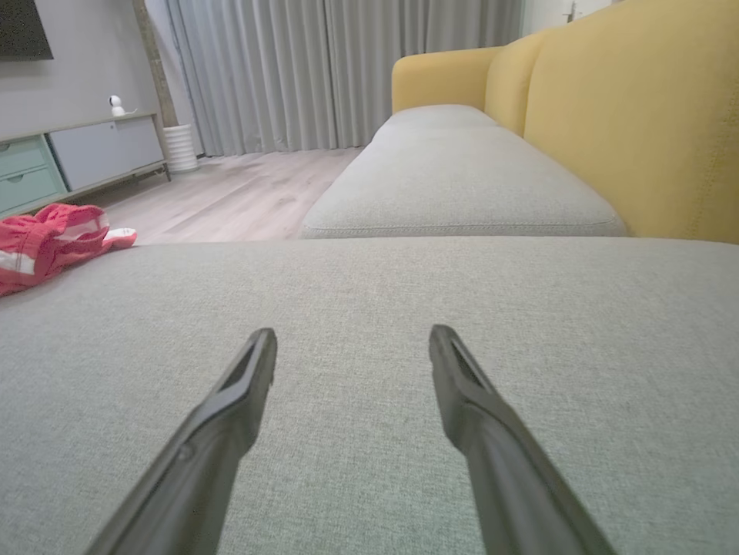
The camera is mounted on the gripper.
closer to camera (the low cabinet at (8, 169) vs pixel (282, 164)):
the low cabinet at (8, 169)
pixel (382, 44) depth estimate:
3.42 meters
deeper object, pixel (523, 115) vs pixel (450, 278):
pixel (523, 115)
Euclidean pixel (33, 511)–pixel (173, 50):
4.35 meters
pixel (173, 50) depth (from camera):
3.53 meters
pixel (339, 484) camera depth:
0.18 meters
